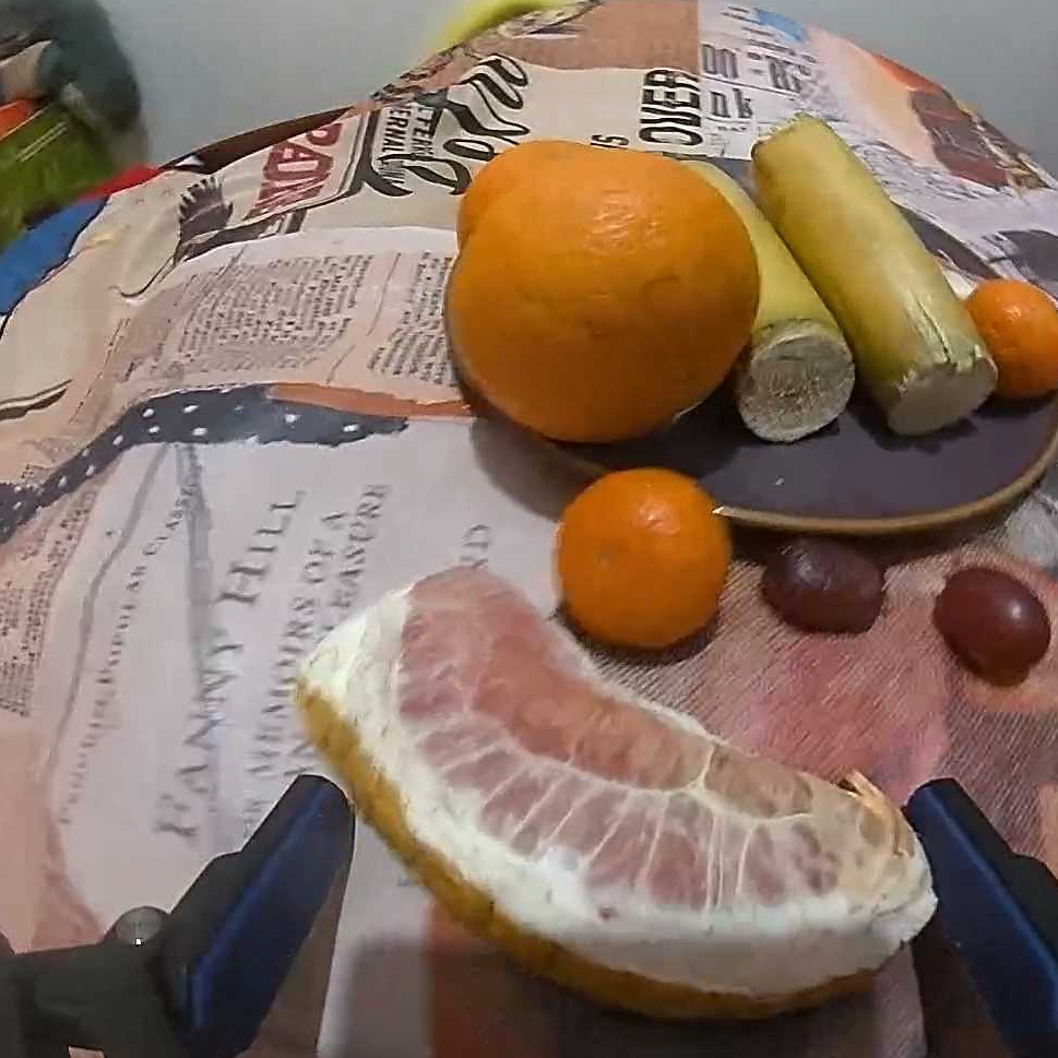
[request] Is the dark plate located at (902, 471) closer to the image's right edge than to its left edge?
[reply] yes
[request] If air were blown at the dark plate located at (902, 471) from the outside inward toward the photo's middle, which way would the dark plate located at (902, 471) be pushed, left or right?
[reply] left
